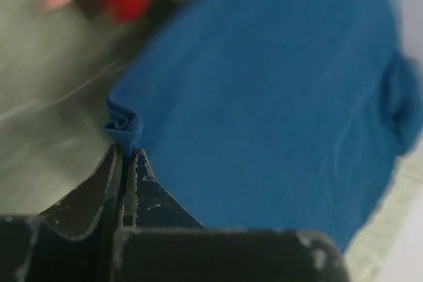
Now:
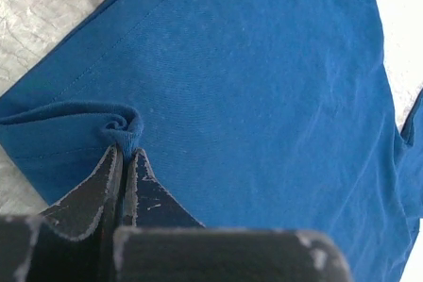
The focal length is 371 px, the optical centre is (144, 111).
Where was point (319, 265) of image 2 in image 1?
on the gripper
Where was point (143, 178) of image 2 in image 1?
on the gripper
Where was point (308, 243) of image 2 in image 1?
on the gripper
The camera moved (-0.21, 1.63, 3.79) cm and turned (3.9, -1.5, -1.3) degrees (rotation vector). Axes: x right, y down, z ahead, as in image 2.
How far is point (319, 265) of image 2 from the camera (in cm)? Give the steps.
Same point in image 1: it moves with the camera, so can't triangulate
Estimated depth ≈ 3.1 cm
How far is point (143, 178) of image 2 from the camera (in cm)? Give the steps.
Same point in image 1: it moves with the camera, so can't triangulate
Estimated depth ≈ 10.6 cm
